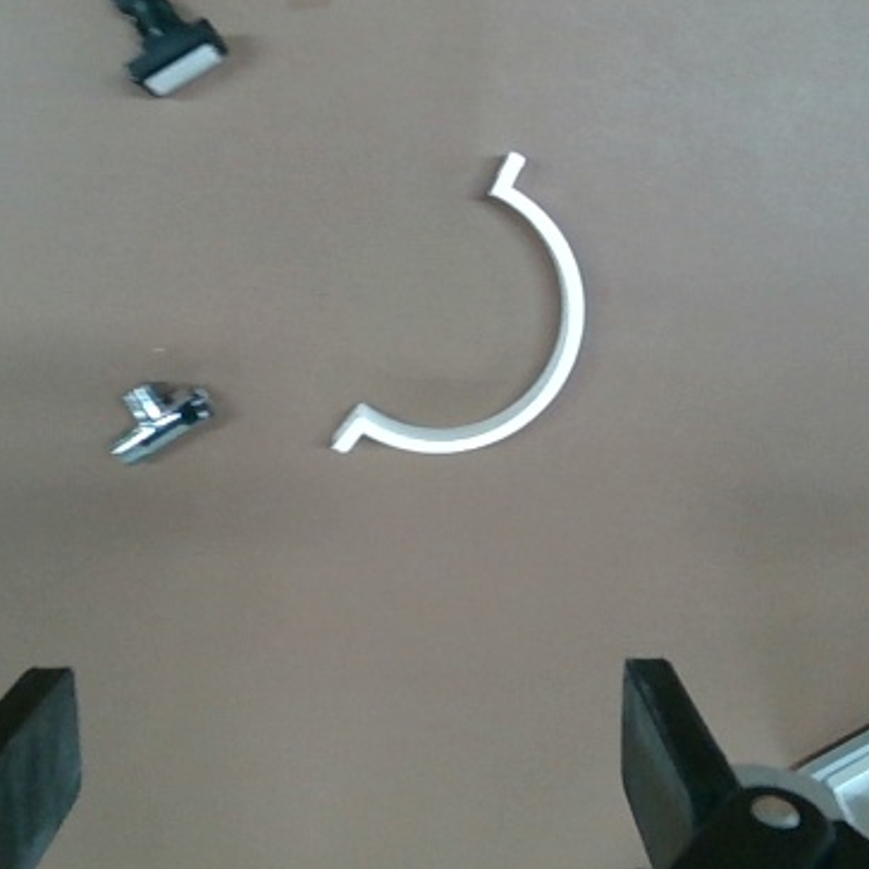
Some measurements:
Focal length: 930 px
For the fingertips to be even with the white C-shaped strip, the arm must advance 36.7 cm.
